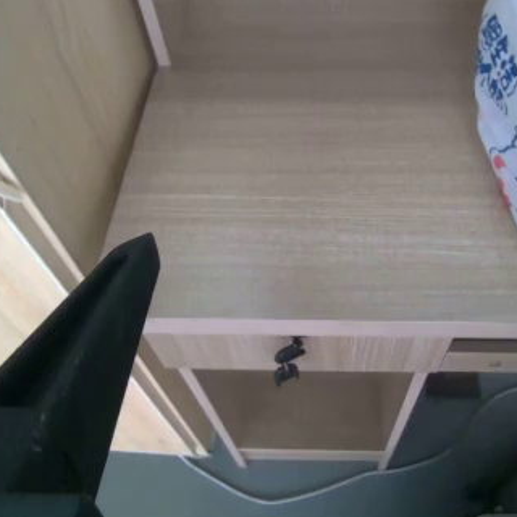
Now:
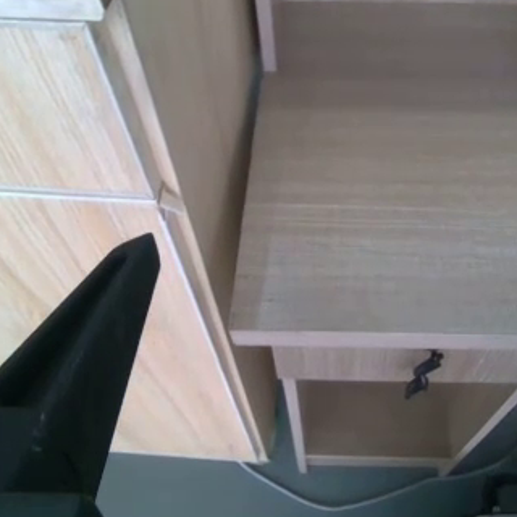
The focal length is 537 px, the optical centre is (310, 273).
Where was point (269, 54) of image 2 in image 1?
[160, 48]
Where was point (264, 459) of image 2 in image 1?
[202, 453]
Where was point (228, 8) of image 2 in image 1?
[94, 3]
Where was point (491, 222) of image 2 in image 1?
[358, 210]
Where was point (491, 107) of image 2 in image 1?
[377, 99]
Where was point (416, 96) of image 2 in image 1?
[303, 88]
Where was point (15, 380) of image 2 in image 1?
on the gripper
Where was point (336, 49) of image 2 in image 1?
[232, 43]
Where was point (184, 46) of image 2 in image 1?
[15, 37]
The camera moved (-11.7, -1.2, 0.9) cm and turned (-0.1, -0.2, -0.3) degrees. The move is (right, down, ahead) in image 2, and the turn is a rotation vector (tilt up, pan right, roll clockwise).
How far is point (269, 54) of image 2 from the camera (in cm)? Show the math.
Same point in image 1: (160, 48)
Lens distortion: small
Without the rotation = (160, 48) rotated by (0.1, 0.2, 0.3) degrees = (163, 46)
Shift in x = 163 - 269 = -106 px
Pixels from centre = 163 - 310 = -147 px
Depth = (focal length × move right - pixels from centre × move ahead) / shift = (537 × (-11.7) - (-147) × 0.9) / (-106) = (-6282.9 - (-132.3)) / (-106) = -6150.6 / (-106) = 58.0 cm
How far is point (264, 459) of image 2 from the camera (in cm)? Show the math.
Same point in image 1: (202, 453)
Lens distortion: small
Without the rotation = (202, 453) rotated by (0.1, 0.2, 0.3) degrees = (203, 451)
Shift in x = 203 - 264 = -61 px
Pixels from centre = 203 - 310 = -107 px
Depth = (focal length × move right - pixels from centre × move ahead) / shift = (537 × (-11.7) - (-107) × 0.9) / (-61) = (-6282.9 - (-96.3)) / (-61) = -6186.6 / (-61) = 101.4 cm
